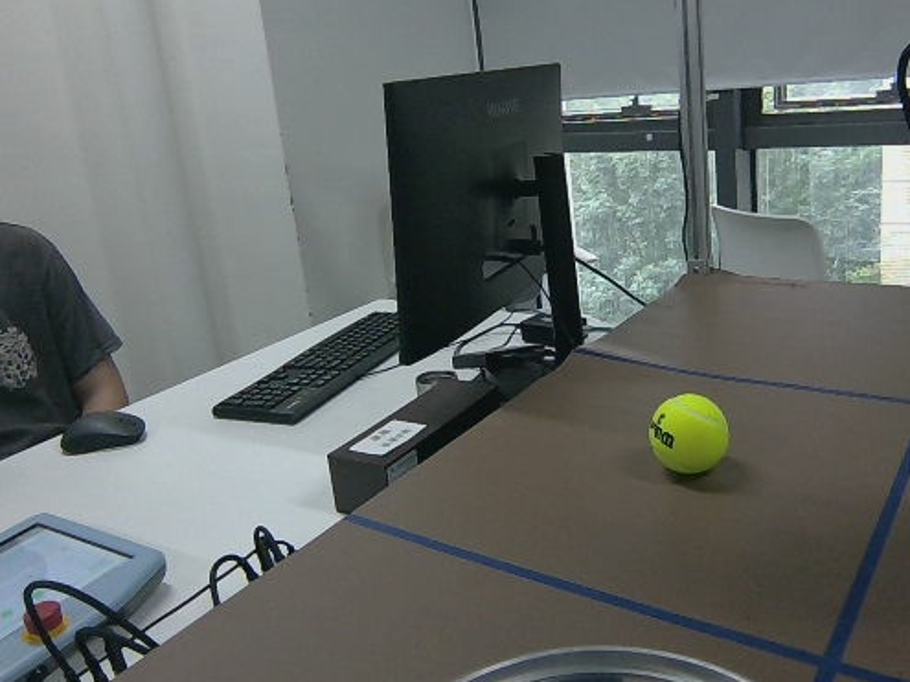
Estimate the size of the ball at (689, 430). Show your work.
Physical size ≈ 6.7 cm
Opposite edges: (689, 394), (689, 473)
Apparent size = 473 - 394 = 79 px
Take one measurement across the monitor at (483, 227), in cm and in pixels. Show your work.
Physical size ≈ 31.5 cm
Opposite edges: (475, 72), (489, 315)
Apparent size = sqrt((489 - 475)^2 + (315 - 72)^2) = 243 px
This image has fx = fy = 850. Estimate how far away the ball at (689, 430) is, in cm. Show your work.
Distance = focal length * physical size / apparent size = 850 * 6.7 / 79 = 72.1 cm
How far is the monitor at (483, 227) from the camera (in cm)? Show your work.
Distance = focal length * physical size / apparent size = 850 * 31.5 / 243 = 110.2 cm
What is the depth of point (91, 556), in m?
0.84
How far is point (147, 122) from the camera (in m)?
2.33
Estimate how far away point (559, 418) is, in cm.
87.5
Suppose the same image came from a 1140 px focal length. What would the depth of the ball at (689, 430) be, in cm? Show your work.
Distance = focal length * physical size / apparent size = 1140 * 6.7 / 79 = 96.7 cm
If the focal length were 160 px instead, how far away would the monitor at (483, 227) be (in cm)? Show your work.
Distance = focal length * physical size / apparent size = 160 * 31.5 / 243 = 20.7 cm
